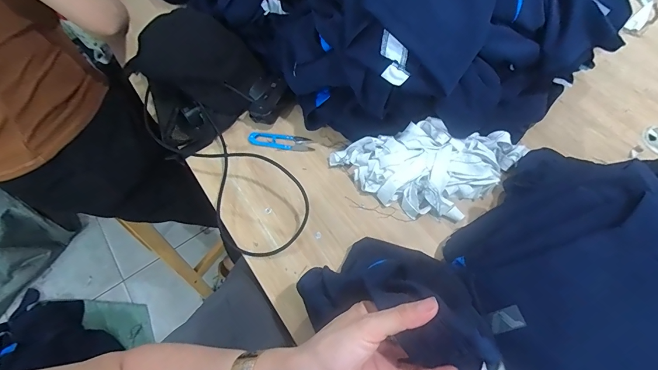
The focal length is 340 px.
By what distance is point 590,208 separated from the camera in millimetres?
392

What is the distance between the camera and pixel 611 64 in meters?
0.65

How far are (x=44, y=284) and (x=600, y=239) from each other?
5.170 feet

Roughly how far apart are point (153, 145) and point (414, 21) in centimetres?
50.2

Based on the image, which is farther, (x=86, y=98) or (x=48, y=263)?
(x=48, y=263)

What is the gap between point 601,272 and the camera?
14.62 inches

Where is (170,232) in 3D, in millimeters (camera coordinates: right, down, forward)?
(-600, 178, 1302)

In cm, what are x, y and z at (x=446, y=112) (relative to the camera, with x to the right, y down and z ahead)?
(18.0, -11.1, 52.5)

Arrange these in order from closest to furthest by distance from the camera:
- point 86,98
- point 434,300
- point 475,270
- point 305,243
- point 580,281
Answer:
point 434,300 < point 580,281 < point 475,270 < point 305,243 < point 86,98

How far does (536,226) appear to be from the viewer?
16.55 inches

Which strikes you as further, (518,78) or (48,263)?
(48,263)

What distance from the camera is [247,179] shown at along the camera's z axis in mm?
589

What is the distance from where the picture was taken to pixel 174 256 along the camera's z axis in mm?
970

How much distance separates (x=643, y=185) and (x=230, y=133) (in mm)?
594

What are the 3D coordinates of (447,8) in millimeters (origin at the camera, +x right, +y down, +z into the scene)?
(150, -223, 429)

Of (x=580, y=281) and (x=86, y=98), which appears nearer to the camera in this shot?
(x=580, y=281)

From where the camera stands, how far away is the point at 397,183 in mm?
539

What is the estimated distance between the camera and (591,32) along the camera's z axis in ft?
1.64

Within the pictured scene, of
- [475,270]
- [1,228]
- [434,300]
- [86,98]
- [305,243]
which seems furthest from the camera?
[1,228]

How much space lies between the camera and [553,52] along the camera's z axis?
0.49m

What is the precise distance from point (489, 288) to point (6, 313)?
149.9 cm

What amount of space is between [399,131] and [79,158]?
0.54 m

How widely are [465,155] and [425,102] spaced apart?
0.11 metres
